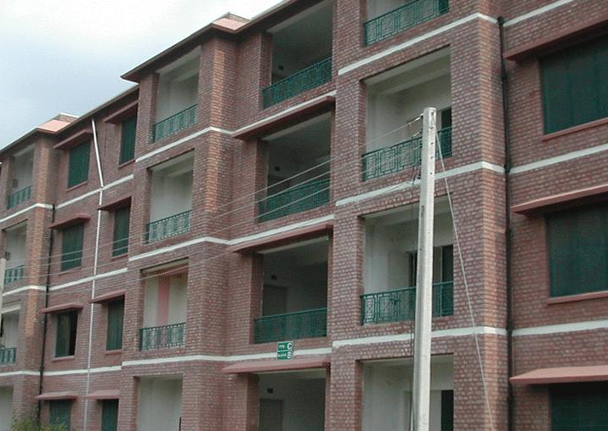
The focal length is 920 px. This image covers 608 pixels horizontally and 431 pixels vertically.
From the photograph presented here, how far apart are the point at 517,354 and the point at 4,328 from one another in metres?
27.3

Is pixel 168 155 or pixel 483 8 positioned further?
pixel 168 155

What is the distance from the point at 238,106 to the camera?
26.3 m

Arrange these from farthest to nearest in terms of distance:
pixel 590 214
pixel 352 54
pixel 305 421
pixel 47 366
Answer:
pixel 47 366
pixel 305 421
pixel 352 54
pixel 590 214

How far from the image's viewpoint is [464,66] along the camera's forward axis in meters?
18.7

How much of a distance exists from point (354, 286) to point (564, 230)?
5.10 m

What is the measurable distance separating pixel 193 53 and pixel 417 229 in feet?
32.4

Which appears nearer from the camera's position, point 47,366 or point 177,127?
point 177,127

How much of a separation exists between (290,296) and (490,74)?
10593mm

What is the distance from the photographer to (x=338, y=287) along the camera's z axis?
2073 centimetres

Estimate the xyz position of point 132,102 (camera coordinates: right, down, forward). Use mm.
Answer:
(-5778, -3805, 30961)

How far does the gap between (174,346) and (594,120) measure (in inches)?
535

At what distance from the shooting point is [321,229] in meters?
21.9

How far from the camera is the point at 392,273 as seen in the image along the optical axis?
69.5ft

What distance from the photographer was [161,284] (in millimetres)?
28141

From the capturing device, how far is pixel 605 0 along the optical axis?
56.2 ft

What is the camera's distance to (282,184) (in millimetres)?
26430

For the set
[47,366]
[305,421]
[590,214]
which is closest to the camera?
[590,214]

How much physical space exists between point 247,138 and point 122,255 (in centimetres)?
781

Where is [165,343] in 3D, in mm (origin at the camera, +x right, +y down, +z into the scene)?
(-3956, 3665, 26209)

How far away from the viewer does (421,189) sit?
14.6 metres

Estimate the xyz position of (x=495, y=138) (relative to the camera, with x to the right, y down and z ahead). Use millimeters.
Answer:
(3772, -1509, 18358)

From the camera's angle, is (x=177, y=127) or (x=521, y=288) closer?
(x=521, y=288)
